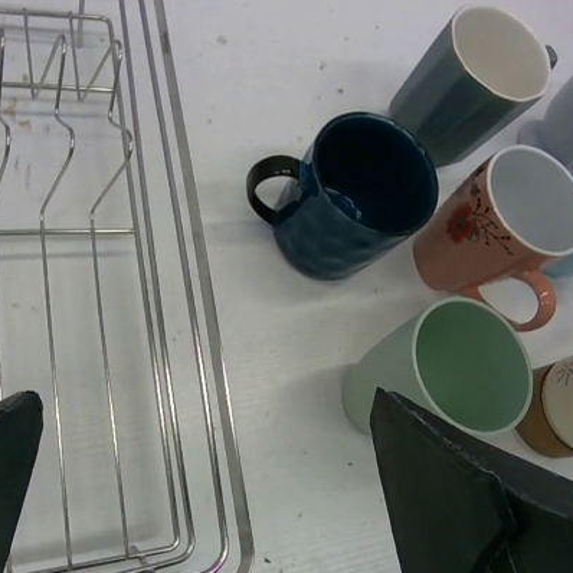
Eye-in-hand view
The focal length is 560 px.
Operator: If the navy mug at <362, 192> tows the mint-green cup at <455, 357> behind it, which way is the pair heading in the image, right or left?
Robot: left
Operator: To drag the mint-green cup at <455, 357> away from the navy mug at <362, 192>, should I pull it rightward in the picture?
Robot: yes
